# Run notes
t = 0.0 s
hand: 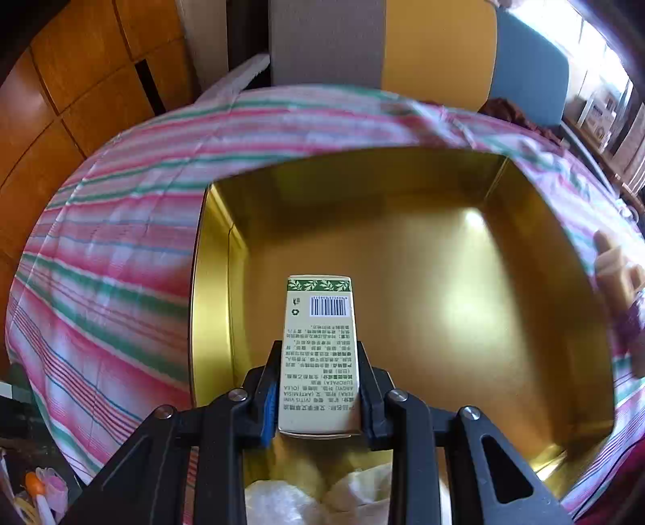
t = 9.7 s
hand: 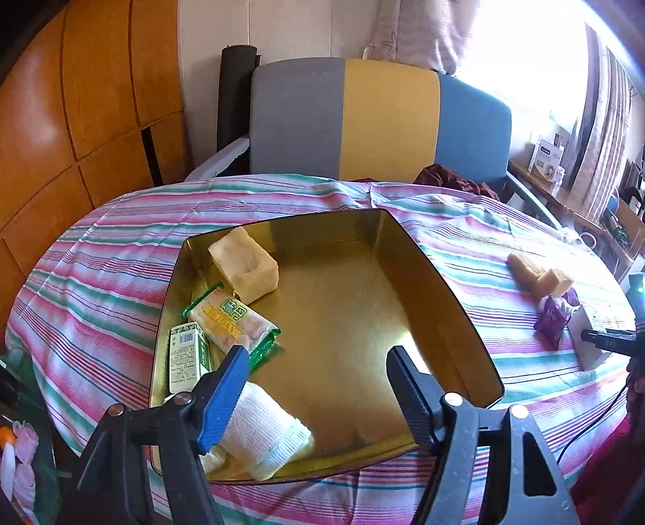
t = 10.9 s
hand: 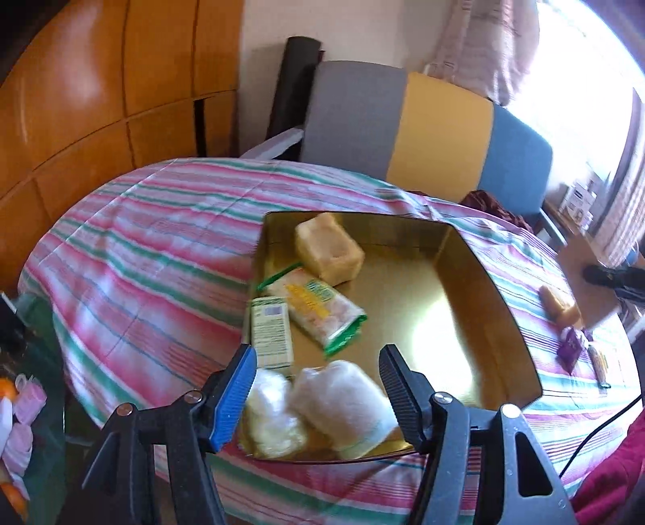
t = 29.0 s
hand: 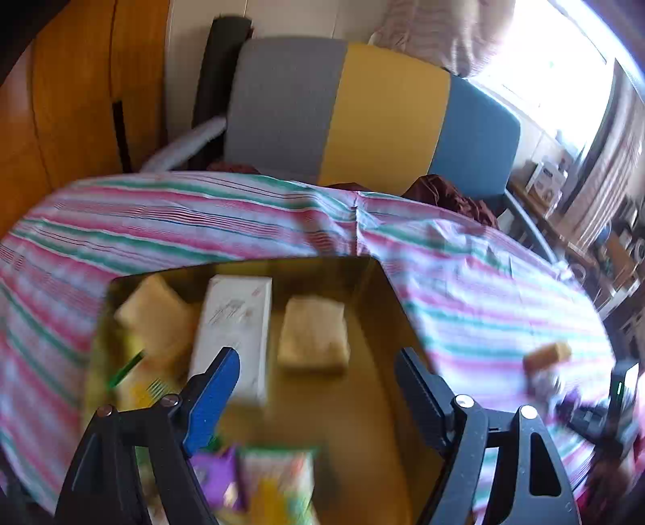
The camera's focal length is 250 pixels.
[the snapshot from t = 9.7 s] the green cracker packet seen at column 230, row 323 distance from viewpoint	0.227 meters
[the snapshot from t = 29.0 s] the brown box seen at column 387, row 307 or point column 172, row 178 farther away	point column 172, row 178
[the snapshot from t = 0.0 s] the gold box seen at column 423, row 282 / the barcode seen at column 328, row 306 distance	0.096 meters
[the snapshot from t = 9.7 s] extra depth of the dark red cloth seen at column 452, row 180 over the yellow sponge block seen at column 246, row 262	0.351 meters
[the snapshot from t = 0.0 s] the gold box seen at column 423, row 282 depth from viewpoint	0.166 meters
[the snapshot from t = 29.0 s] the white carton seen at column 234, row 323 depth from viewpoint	0.170 meters
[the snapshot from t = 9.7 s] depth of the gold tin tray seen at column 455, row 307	0.207 meters
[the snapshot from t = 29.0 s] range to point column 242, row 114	0.703 meters
